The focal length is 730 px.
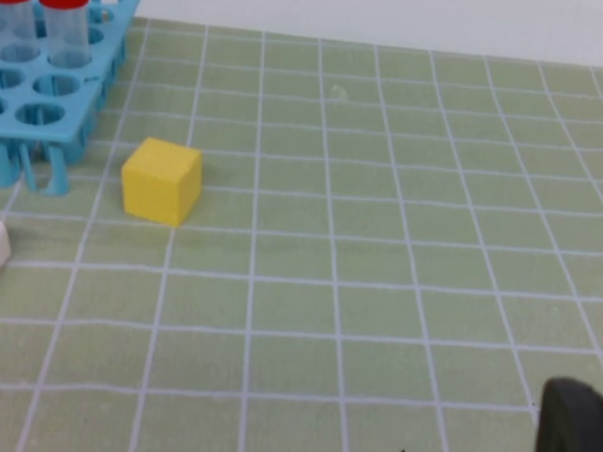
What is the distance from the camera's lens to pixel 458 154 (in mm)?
566

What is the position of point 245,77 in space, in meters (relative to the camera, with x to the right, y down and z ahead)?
(-0.047, -0.126, 0.618)

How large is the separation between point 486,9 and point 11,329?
494 mm

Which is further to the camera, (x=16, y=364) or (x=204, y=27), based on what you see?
(x=204, y=27)

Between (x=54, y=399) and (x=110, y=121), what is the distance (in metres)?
0.248

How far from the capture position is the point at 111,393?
1.196 feet

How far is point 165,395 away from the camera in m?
0.367

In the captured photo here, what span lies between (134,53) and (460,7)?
0.964ft

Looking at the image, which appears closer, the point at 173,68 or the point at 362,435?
the point at 362,435

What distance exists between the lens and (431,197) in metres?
0.521

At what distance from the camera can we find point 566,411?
0.099 m

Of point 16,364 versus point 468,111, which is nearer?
point 16,364

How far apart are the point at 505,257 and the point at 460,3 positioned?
28.8cm

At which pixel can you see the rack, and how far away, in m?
(93,75), 0.486 m

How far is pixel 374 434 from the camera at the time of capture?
365 millimetres

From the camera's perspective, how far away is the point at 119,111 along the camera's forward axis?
556 mm

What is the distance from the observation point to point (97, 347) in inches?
15.14

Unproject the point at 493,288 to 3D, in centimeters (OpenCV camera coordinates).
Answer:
(12.1, 4.0, 45.7)
